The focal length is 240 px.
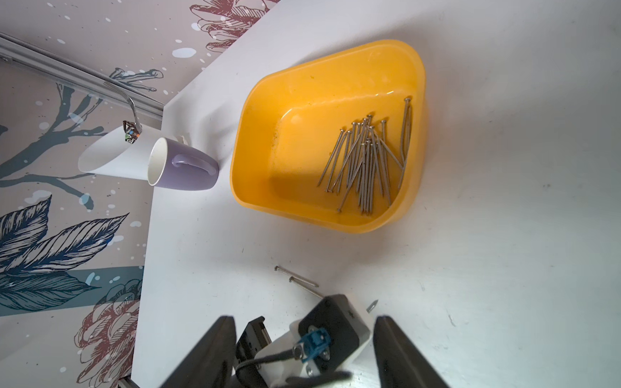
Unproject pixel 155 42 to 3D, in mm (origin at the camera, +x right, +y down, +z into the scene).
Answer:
(-357, -325, 538)

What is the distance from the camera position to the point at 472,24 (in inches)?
9.19

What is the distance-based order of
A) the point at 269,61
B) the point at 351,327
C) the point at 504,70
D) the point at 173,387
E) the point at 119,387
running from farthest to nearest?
1. the point at 119,387
2. the point at 269,61
3. the point at 504,70
4. the point at 351,327
5. the point at 173,387

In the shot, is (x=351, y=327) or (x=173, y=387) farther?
(x=351, y=327)

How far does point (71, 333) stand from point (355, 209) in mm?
743

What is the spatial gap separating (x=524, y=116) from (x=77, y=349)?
0.915 m

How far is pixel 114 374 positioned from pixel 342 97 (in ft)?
2.744

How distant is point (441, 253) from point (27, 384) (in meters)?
0.844

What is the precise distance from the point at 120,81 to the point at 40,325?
0.582m

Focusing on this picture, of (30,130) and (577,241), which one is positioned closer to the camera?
(577,241)

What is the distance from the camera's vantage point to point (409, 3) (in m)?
0.277

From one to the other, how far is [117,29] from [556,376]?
81.4 cm

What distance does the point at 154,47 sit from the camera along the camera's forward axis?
0.549 m

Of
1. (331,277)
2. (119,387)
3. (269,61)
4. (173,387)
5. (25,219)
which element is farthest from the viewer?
(119,387)

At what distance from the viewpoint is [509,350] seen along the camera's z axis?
18.5cm

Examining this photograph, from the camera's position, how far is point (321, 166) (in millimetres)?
314

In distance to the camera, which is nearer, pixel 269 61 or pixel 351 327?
pixel 351 327

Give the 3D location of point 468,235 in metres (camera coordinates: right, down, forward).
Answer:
(0.135, 0.033, 0.210)

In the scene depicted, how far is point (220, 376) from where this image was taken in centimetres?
8.1

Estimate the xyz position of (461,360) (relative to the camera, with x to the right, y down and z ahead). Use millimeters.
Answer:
(122, 126, 201)

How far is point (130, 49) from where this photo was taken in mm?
549

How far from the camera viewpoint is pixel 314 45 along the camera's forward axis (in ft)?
1.180

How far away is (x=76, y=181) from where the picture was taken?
58.7cm
